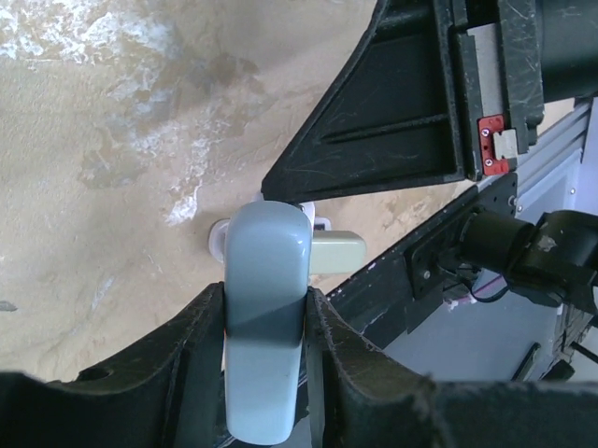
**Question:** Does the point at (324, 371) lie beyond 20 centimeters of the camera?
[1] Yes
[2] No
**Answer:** 2

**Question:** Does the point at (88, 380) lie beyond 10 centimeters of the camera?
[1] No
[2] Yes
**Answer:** 1

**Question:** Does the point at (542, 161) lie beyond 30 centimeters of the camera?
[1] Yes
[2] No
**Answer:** 1

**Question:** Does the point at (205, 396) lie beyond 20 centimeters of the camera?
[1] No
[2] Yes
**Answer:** 1

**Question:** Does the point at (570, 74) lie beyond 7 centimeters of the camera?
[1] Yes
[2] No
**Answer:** 1

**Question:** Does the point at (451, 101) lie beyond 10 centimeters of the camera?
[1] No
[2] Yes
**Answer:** 2

